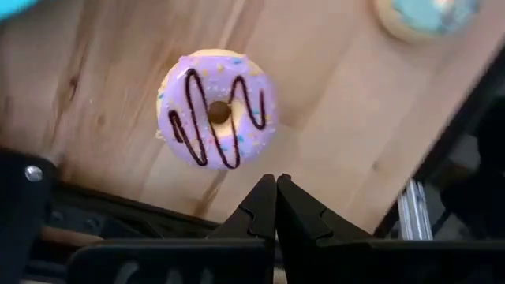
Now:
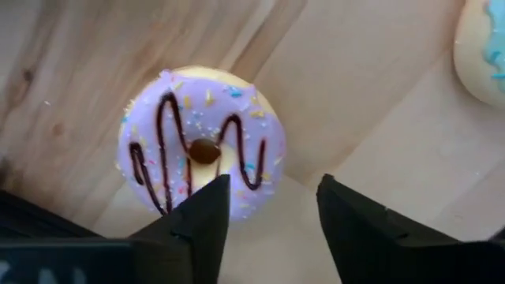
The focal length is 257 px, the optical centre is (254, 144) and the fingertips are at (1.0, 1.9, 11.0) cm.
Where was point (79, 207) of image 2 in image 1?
[125, 184]
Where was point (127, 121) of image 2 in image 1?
[163, 96]
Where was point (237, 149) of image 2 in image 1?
[245, 101]
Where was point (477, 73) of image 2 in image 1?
[394, 20]
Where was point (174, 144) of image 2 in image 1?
[200, 107]
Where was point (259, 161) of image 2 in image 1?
[261, 107]
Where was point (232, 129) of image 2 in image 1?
[239, 87]
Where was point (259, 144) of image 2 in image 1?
[259, 95]
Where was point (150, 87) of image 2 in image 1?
[175, 69]
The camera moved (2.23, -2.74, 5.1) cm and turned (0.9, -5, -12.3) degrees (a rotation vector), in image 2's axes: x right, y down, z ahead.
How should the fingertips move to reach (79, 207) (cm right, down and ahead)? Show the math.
Match in image 1: (125, 184)
Lens distortion: small
Corrected for the turn = (125, 184) rotated by (-0.9, 5, 12.3) degrees = (146, 161)
Disparity in x = 146 - 79 = 67 px
Pixels from centre = 146 - 254 = -108 px
Depth = (focal length * move right - pixels from centre * move ahead) / disparity = (257 * 2.23 - (-108) * 5.1) / 67 = (573.11 - (-550.8)) / 67 = 1123.91 / 67 = 16.8 cm
Right of the camera: about -11.7 cm
Down from the camera: about 4.2 cm
Offset = (right, down, depth) - fingertips = (-11.7, 4.2, 16.8) - (1.0, 1.9, 11.0) = (-12.7, 2.3, 5.8) cm
Between the fingers? no
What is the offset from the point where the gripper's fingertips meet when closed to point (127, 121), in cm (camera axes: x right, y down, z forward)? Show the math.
Match in image 1: (163, 96)
Lens distortion: small
Corrected for the turn = (163, 96) rotated by (-0.9, 5, 12.3) degrees = (199, 86)
Disparity in x = 199 - 127 = 72 px
Pixels from centre = 199 - 254 = -55 px
Depth = (focal length * move right - pixels from centre * move ahead) / disparity = (257 * 2.23 - (-55) * 5.1) / 72 = (573.11 - (-280.5)) / 72 = 853.61 / 72 = 11.9 cm
Right of the camera = (x - centre x) * depth / focal length = (127 - 254) * 11.9 / 257 = -5.9 cm
Down from the camera = (y - centre y) * depth / focal length = (121 - 144) * 11.9 / 257 = -1.1 cm
Offset = (right, down, depth) - fingertips = (-5.9, -1.1, 11.9) - (1.0, 1.9, 11.0) = (-6.9, -3.0, 0.9) cm
Between the fingers? no
